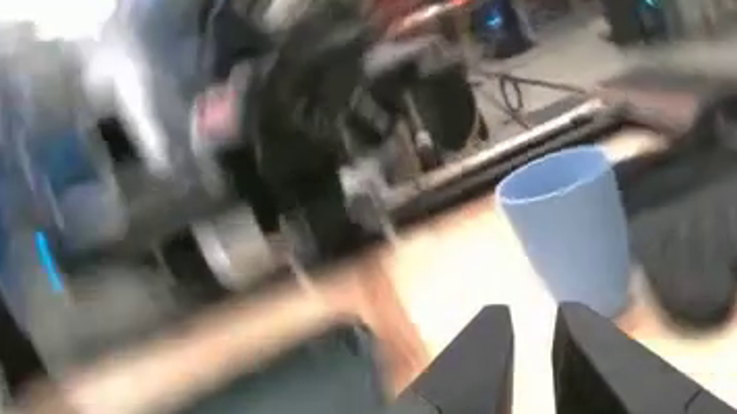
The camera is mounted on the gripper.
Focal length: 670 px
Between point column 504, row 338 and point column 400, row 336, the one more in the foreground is point column 504, row 338.
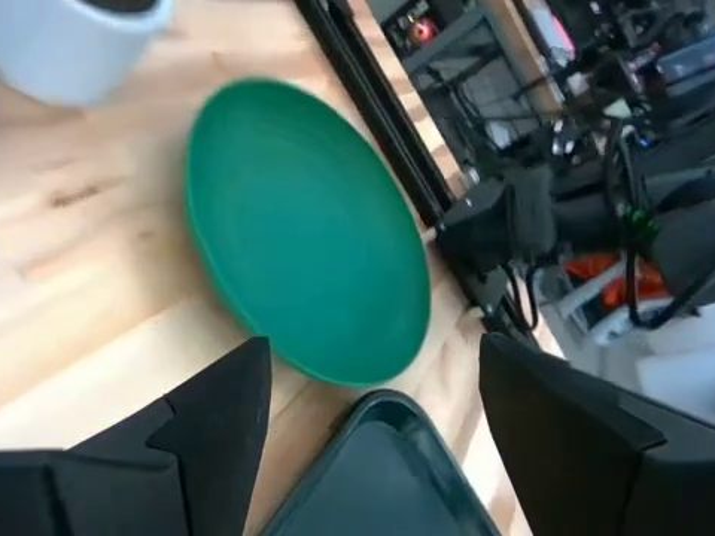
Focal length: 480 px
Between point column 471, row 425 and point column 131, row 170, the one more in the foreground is point column 131, row 170.
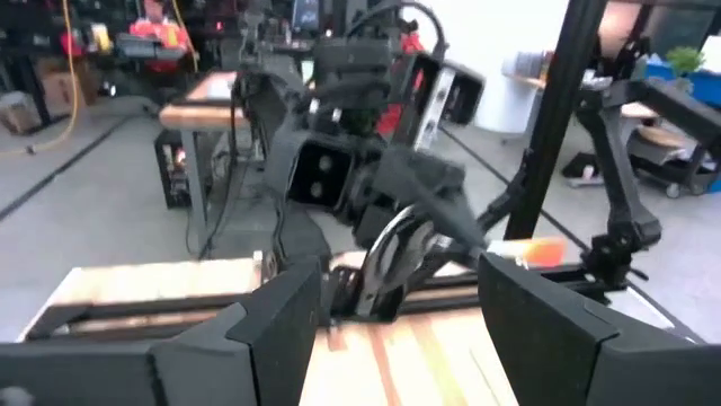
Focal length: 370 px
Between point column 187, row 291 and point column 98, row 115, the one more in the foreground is point column 187, row 291.
